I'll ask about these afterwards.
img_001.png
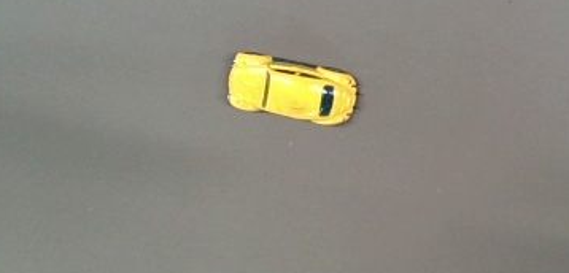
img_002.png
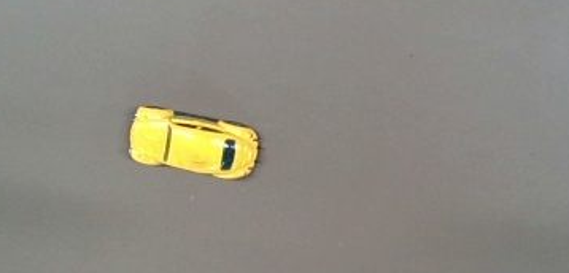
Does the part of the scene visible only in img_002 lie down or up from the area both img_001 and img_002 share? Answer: Up
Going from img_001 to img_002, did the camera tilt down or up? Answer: Up
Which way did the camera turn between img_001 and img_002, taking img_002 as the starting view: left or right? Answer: Left
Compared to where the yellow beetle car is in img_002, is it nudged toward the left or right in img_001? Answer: Right
